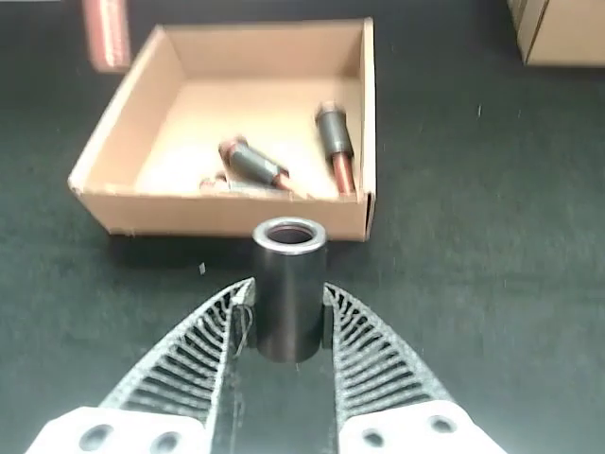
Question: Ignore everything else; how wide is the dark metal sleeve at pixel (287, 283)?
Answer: 0.02 m

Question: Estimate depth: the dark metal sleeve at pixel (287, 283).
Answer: 0.11 m

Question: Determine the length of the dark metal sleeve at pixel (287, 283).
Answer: 0.04 m

